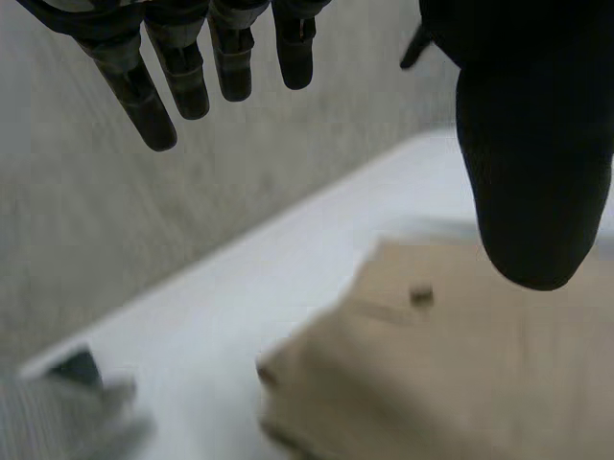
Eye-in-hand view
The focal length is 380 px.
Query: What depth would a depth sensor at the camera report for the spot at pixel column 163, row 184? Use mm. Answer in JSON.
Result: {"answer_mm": 634}
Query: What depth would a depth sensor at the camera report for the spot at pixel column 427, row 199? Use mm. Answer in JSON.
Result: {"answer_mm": 552}
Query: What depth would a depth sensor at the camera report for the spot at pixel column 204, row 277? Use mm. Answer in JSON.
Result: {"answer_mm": 608}
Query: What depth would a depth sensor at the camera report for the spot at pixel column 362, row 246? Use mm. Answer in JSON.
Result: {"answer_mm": 493}
